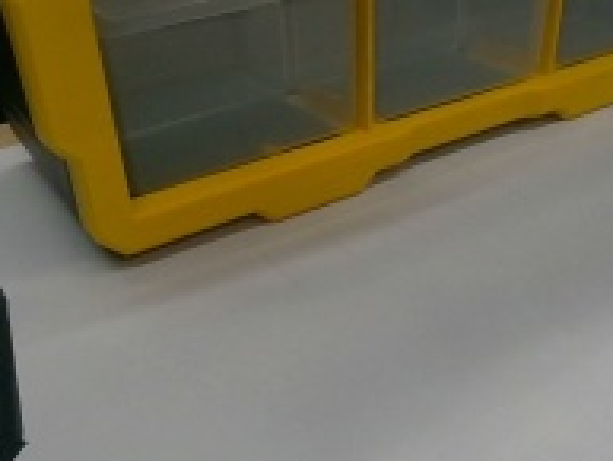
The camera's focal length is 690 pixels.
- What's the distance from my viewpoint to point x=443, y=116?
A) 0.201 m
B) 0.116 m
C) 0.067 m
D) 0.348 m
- D)
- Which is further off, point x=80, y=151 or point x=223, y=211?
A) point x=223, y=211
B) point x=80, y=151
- A)
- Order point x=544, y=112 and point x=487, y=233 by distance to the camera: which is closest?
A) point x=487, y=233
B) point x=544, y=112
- A)
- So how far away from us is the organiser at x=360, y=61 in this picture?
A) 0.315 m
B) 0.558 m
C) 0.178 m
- A)
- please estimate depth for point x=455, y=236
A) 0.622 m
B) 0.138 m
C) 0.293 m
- C)
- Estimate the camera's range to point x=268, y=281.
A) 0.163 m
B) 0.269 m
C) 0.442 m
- B)
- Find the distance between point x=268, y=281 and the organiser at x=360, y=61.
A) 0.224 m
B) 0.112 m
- B)
